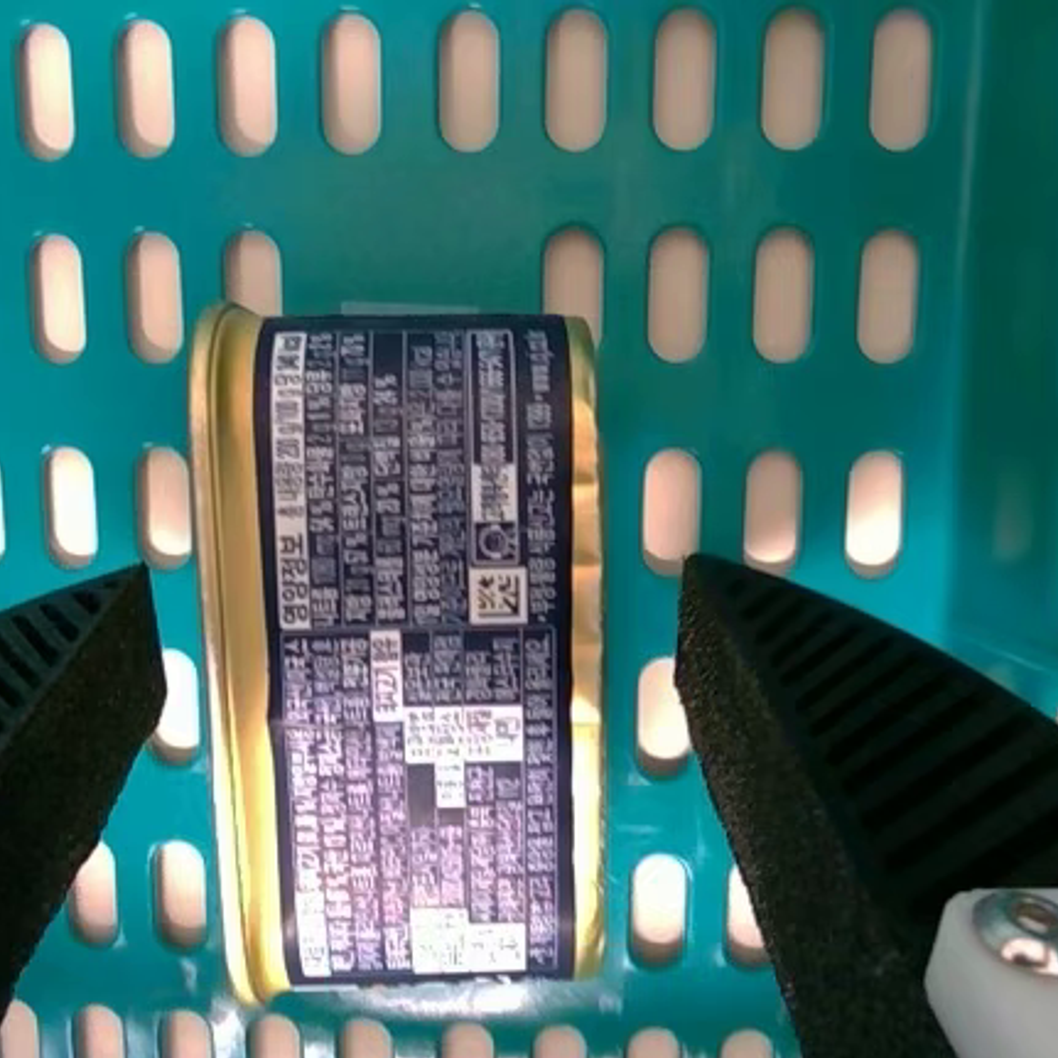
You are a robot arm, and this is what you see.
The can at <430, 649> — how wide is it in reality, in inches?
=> 2.0 inches
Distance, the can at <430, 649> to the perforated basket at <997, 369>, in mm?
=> 109 millimetres
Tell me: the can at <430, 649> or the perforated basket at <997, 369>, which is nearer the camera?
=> the can
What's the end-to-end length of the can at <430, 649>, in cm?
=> 8.9 centimetres
